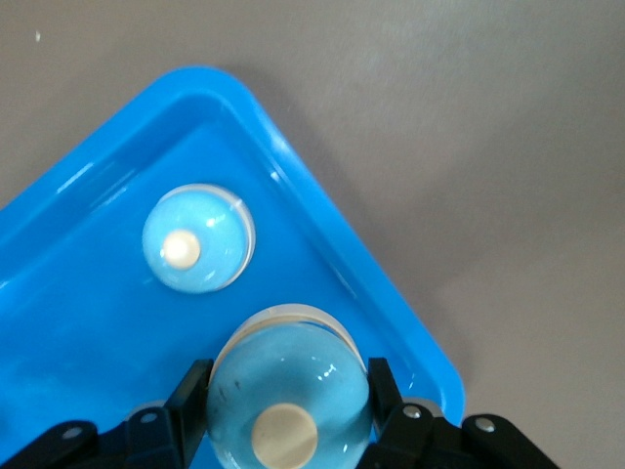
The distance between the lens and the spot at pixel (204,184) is 22.6 centimeters.
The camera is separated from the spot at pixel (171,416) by 11.4 centimeters.
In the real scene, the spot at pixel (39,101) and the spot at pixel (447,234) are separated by 26.3 centimeters, point to point.
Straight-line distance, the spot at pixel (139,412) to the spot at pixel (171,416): 0.9 centimeters.
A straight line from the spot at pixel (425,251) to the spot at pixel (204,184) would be 14.3 centimeters long.
